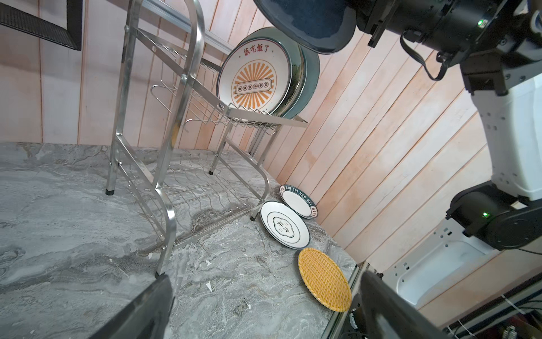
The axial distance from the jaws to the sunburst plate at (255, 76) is 40.9 centimetres.
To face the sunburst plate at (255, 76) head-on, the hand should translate 1.8 centimetres to the left and 8.1 centimetres up.
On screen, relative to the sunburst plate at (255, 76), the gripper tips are lower.
